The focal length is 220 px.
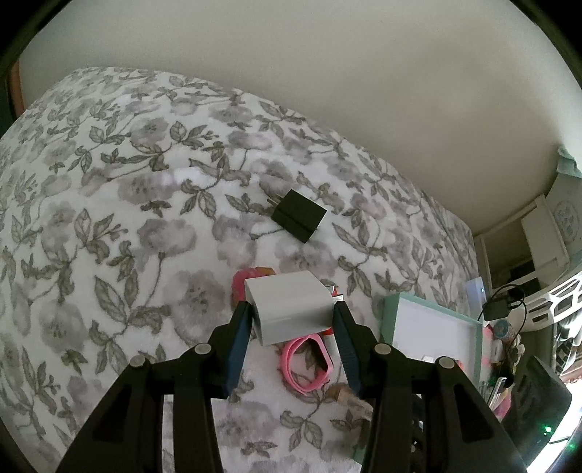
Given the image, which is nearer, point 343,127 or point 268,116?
point 268,116

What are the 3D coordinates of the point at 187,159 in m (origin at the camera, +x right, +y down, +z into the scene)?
(-0.134, -0.118, 0.255)

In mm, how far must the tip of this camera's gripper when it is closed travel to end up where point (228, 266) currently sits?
116

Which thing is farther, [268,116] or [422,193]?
[422,193]

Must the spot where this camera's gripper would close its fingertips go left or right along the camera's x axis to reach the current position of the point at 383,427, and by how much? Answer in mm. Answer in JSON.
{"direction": "right", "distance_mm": 25}

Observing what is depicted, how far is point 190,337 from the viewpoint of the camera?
185mm

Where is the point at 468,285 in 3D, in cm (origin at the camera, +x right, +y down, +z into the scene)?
(40.2, 8.0, 38.1)

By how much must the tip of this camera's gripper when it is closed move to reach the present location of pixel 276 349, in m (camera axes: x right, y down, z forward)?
(-0.013, 0.066, 0.081)

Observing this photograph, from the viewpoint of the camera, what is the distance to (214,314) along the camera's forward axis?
0.203 m

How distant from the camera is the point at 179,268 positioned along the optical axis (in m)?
0.206

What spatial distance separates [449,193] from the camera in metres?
0.469

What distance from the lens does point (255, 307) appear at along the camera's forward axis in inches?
4.24

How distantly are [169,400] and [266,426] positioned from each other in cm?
9.9

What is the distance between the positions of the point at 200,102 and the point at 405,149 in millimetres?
432

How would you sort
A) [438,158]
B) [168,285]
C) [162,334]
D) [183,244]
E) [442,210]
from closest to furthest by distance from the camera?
[162,334], [168,285], [183,244], [438,158], [442,210]

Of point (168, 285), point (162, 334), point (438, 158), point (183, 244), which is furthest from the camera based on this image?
point (438, 158)

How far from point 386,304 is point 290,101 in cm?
41.3

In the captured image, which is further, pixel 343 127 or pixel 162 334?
pixel 343 127

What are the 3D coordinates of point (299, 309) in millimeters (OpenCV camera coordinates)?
(5, 30, 109)

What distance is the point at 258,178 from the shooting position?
10.61 inches

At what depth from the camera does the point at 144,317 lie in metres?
0.174

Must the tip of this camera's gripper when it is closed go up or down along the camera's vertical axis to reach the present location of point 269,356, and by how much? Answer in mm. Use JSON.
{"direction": "down", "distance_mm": 71}

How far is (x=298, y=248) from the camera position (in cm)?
26.5

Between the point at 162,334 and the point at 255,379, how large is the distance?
100 mm

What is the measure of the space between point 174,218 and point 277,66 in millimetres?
354

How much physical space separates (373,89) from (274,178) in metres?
0.288

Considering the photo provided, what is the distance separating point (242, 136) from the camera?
30.4 centimetres
